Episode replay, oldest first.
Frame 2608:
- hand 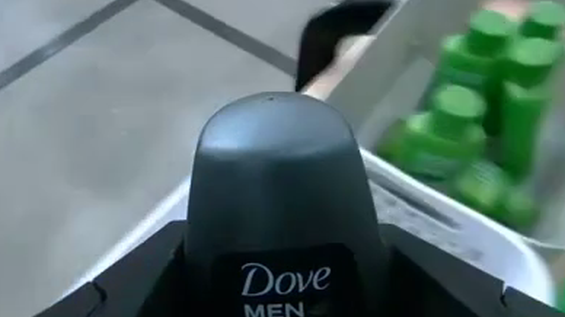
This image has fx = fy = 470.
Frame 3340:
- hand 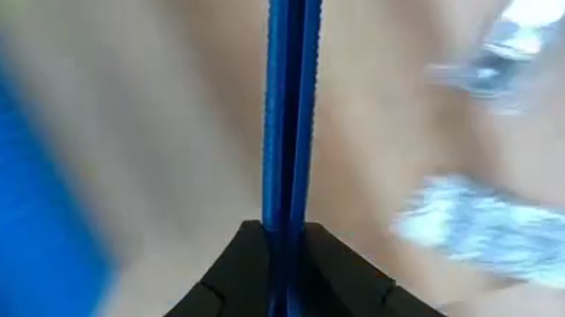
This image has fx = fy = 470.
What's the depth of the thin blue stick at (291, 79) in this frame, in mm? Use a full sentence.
From the viewpoint of this photo, the thin blue stick at (291, 79) is 81 mm away.
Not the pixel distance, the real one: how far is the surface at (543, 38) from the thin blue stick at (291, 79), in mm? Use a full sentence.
The distance of the surface at (543, 38) from the thin blue stick at (291, 79) is about 122 mm.
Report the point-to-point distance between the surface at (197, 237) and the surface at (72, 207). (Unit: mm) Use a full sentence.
distance from the surface at (197, 237) to the surface at (72, 207) is roughly 54 mm
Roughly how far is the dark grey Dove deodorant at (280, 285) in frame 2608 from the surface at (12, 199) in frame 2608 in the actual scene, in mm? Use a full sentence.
The 3D distance between the dark grey Dove deodorant at (280, 285) in frame 2608 and the surface at (12, 199) in frame 2608 comes to 1457 mm.
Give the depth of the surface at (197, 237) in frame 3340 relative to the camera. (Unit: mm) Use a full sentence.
The depth of the surface at (197, 237) in frame 3340 is 200 mm.
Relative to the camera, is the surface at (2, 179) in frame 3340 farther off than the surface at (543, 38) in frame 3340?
yes
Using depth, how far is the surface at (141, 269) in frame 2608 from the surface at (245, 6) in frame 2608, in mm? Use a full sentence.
In the real scene, the surface at (141, 269) in frame 2608 and the surface at (245, 6) in frame 2608 are separated by 1896 mm, point to point.
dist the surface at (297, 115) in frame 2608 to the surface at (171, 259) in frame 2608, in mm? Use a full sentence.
Taking depth into account, the surface at (297, 115) in frame 2608 and the surface at (171, 259) in frame 2608 are 35 mm apart.
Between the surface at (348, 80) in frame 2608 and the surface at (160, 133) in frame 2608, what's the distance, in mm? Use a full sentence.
The actual distance between the surface at (348, 80) in frame 2608 and the surface at (160, 133) in frame 2608 is close to 1263 mm.
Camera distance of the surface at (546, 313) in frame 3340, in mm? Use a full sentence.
Seen from the camera, the surface at (546, 313) in frame 3340 lies at a depth of 190 mm.
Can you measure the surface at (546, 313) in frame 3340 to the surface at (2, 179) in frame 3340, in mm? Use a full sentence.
In the real scene, the surface at (546, 313) in frame 3340 and the surface at (2, 179) in frame 3340 are separated by 234 mm, point to point.
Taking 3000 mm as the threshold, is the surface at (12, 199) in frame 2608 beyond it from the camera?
no
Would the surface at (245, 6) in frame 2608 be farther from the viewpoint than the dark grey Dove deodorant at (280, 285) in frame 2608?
yes
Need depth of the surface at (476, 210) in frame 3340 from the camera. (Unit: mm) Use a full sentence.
Looking through the camera, the surface at (476, 210) in frame 3340 is about 181 mm away.
